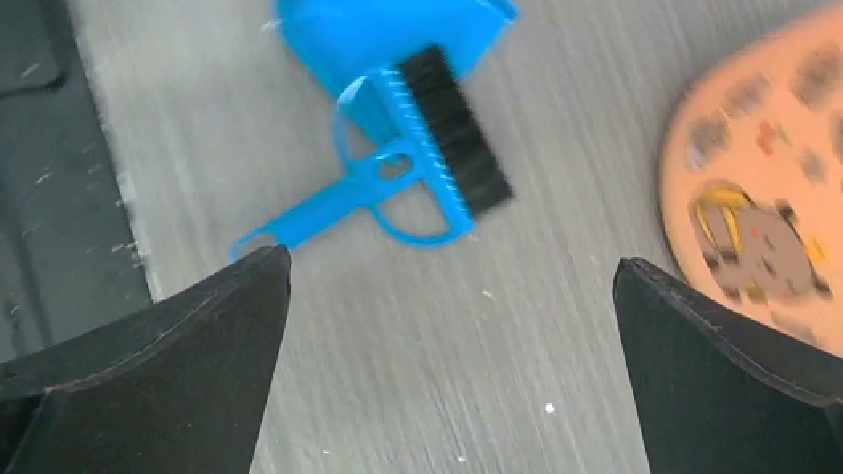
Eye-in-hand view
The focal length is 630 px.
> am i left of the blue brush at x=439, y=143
No
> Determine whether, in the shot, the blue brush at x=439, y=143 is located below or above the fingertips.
Above
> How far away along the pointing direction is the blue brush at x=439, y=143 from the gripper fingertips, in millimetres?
166 millimetres
